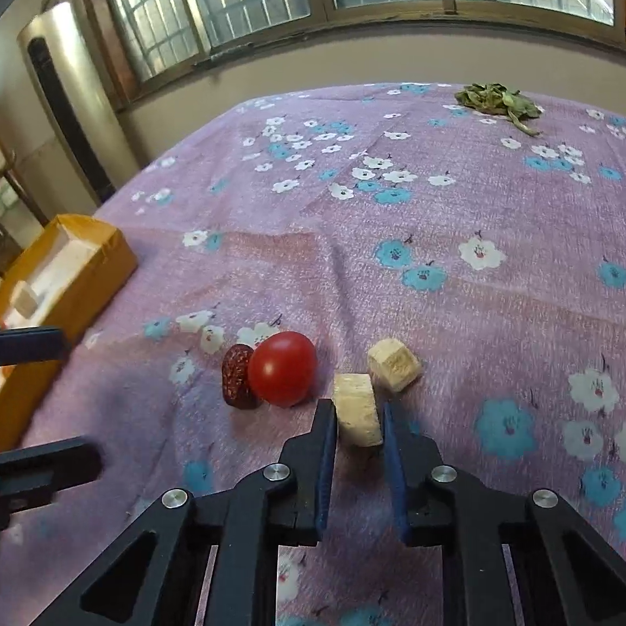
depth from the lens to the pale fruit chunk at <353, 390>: 11.6 centimeters.
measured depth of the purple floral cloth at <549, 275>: 16.2 centimeters.
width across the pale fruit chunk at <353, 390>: 1.4 centimeters.
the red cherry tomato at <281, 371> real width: 2.8 centimeters.
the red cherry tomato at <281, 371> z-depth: 12.9 centimeters.
